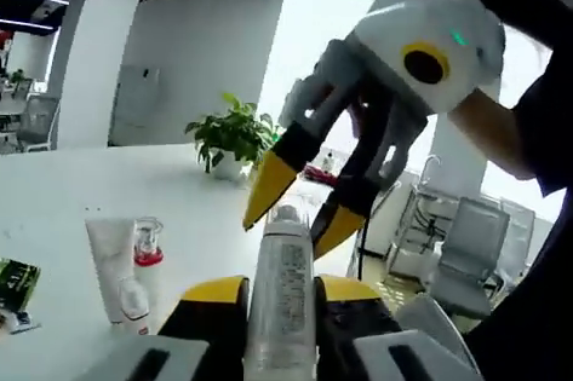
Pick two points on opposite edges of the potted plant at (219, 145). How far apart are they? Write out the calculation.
Real size ≈ 30.2 cm
Edge pixels: (201, 162), (254, 115)
Size in pixels = sqrt((254 - 201)^2 + (162 - 115)^2) = 71 px
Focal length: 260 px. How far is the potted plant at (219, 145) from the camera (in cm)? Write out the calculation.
Distance from the camera = focal length * real size / size in pixels = 260 * 30.2 / 71 = 110.6 cm
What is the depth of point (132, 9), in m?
2.367
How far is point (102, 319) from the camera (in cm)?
25.7
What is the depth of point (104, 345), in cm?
21.7
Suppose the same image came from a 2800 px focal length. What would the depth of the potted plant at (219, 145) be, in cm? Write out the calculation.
Distance from the camera = focal length * real size / size in pixels = 2800 * 30.2 / 71 = 1191.0 cm
